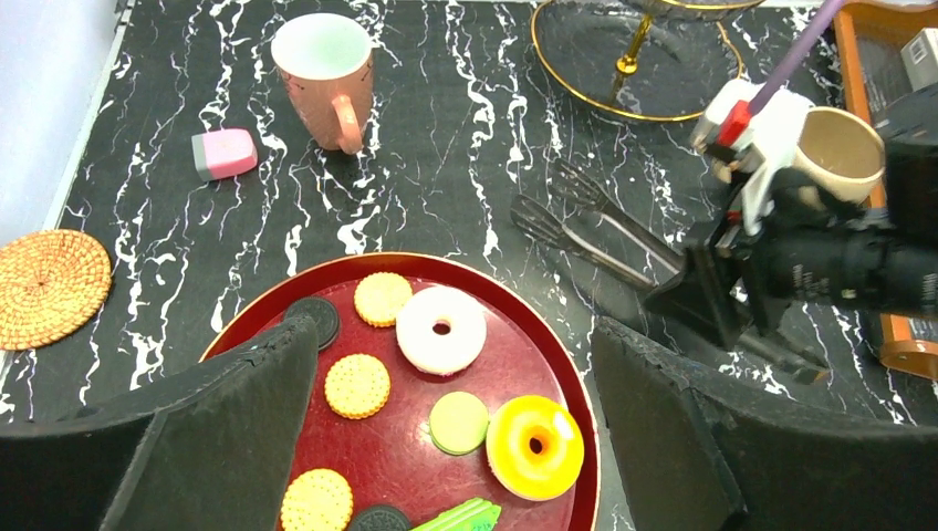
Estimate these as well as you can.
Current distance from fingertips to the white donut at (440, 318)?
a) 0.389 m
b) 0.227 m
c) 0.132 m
b
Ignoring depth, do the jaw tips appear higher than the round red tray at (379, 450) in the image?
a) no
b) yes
b
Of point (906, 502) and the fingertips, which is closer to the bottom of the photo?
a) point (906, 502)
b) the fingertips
a
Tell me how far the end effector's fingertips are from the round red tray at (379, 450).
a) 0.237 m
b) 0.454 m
a
